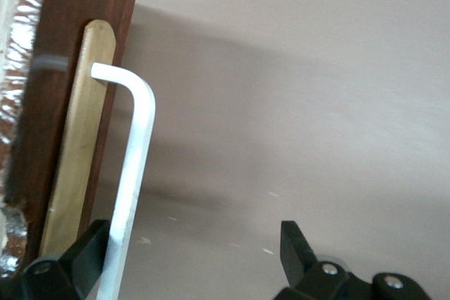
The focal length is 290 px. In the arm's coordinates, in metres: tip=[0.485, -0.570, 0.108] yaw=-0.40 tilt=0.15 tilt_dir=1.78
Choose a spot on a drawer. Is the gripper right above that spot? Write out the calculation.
Drawer: at (71, 94)
Where the gripper would land: (215, 194)
Error right in the picture: about -0.052 m
Error up in the picture: about 0.078 m
Picture right, in the arm's axes = (cos(yaw), sin(yaw)) = (cos(-0.40), sin(-0.40)) = (0.921, -0.389)
Picture up, in the arm's axes = (-sin(yaw), cos(yaw)) = (0.389, 0.921)
Move = error right * picture right + error up * picture up = -0.052 * (0.921, -0.389) + 0.078 * (0.389, 0.921) = (-0.018, 0.092) m
Goal = tip + move = (0.485, -0.570) + (-0.018, 0.092) = (0.467, -0.478) m
Length of the move = sqrt((-0.018)^2 + 0.092^2) = 0.094 m
Lined up (within 0.02 m)? 0.094 >= 0.02, so no
